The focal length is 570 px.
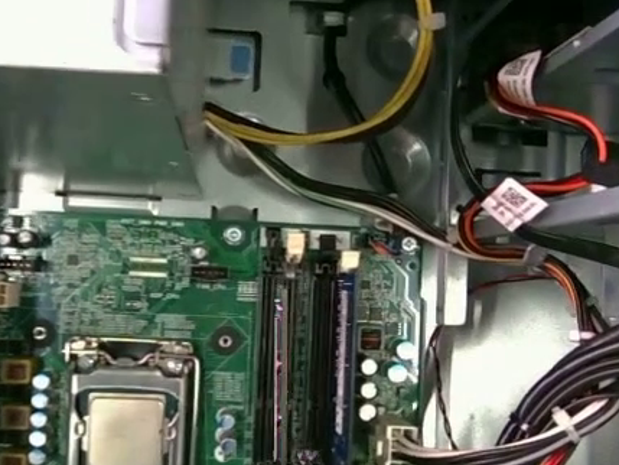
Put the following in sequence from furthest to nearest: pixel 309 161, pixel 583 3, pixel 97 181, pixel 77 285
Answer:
pixel 309 161, pixel 77 285, pixel 97 181, pixel 583 3

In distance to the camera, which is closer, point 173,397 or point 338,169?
point 173,397

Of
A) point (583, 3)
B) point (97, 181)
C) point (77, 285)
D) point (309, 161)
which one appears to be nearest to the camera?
point (583, 3)

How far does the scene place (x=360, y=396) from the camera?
0.742 ft

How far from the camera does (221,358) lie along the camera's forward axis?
229 mm

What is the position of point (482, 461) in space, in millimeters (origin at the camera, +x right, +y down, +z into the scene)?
(57, 76, 192)

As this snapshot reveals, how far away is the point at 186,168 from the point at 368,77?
11.5 cm

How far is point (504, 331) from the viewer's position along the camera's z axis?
26.3 cm

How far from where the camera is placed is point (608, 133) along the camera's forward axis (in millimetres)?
261

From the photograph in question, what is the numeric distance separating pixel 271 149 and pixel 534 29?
0.346 feet

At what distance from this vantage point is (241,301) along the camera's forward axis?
232 mm

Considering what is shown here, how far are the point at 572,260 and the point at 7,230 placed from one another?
22.3 centimetres

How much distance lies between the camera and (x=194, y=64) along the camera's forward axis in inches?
6.25

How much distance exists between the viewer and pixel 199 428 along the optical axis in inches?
8.84

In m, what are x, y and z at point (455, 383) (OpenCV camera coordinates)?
(0.064, 0.067, 0.256)

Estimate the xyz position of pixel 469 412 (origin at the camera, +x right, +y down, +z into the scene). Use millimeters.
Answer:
(70, 79, 257)

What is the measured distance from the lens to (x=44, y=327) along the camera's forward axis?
21.9 cm

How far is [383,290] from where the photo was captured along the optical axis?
0.24 meters

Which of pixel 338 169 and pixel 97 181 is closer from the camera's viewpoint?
pixel 97 181

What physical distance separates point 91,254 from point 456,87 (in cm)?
16.9

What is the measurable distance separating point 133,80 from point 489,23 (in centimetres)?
18.2

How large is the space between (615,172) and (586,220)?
0.03 metres
